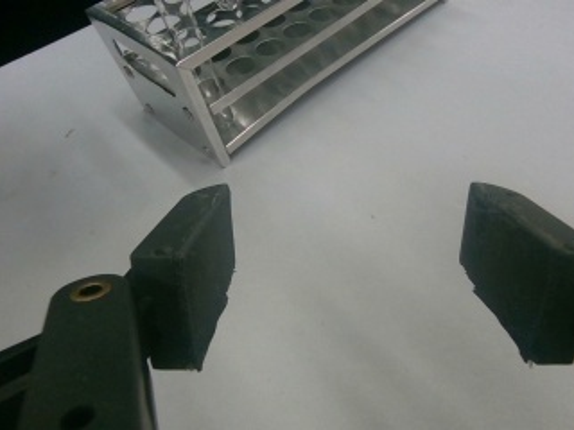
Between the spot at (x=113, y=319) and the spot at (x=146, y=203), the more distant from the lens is the spot at (x=146, y=203).
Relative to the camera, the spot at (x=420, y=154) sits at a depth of 8.7 in.
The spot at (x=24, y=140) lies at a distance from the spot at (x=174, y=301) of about 11.5 in.
